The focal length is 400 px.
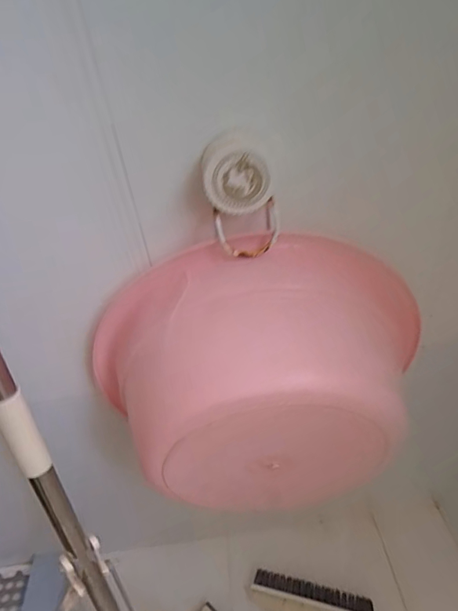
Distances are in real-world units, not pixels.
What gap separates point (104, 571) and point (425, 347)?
1.517 feet

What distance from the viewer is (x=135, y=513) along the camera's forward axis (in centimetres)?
80.0

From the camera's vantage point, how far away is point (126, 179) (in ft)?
1.311

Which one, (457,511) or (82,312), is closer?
(82,312)

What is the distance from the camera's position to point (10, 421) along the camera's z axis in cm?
31.0

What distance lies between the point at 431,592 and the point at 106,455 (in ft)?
2.073

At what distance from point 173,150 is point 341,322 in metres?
0.223

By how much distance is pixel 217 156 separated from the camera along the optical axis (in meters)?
0.295

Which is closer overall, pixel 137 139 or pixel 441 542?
pixel 137 139

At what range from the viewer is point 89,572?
0.423 metres

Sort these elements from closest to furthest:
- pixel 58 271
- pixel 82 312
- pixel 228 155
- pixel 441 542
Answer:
pixel 228 155, pixel 58 271, pixel 82 312, pixel 441 542

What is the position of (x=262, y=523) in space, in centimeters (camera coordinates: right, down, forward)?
(7.0, 45.6, 83.4)

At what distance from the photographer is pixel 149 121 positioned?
0.323m

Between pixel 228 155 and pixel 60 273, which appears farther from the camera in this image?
pixel 60 273

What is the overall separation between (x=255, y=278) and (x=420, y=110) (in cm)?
19.6

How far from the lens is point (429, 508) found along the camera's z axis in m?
0.771

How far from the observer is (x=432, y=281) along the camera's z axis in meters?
0.445

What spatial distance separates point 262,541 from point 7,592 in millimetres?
511

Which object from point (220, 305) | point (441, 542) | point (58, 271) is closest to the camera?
point (220, 305)

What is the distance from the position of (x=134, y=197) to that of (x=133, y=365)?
181 millimetres

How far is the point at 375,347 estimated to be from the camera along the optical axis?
1.202ft

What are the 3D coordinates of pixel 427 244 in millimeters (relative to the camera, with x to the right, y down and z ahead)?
(208, -64, 419)

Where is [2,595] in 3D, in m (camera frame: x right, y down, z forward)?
(-0.444, 0.567, 0.780)
